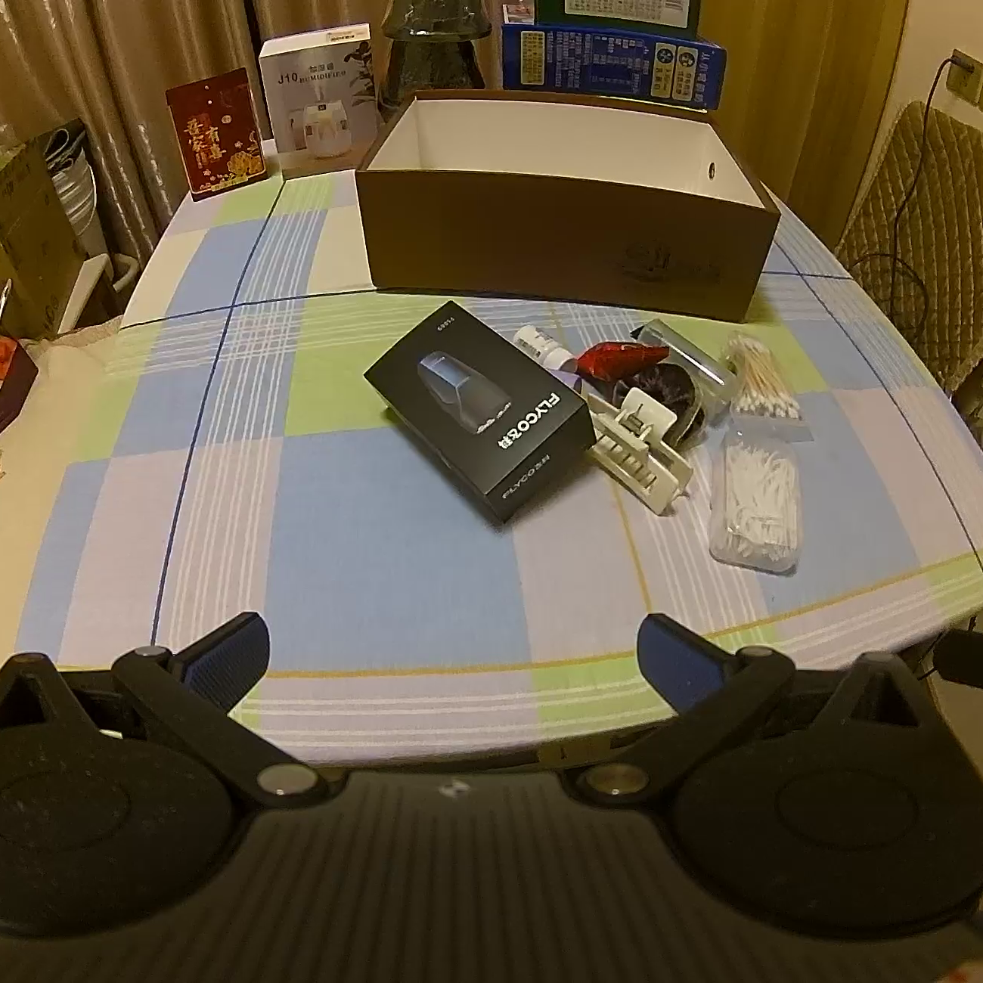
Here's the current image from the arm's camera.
**Question:** For grasp planning, which is the physically smaller object: the brown cardboard box near (x=593, y=200) or the red packet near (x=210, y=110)?
**Answer:** The red packet

**Question:** In the wrist camera's frame, what's the left/right, up/down and forward/back translation from the red packet near (x=210, y=110) to the black shaver box near (x=504, y=424)?
**Answer:** Right by 32.3 centimetres / down by 41.8 centimetres / back by 21.2 centimetres

**Question:** Which direction, right or left, gets the brown cardboard box near (x=593, y=200) over to the red packet?
**Answer:** Left

**Question:** Considering the gripper fingers open to 6 centimetres, is the black shaver box near (x=504, y=424) narrow enough to fit between them? Return a boolean.
**Answer:** False

**Question:** To put the brown cardboard box near (x=593, y=200) at the black shaver box near (x=504, y=424), which way in the frame must it move? Answer with up or down.
**Answer:** Down

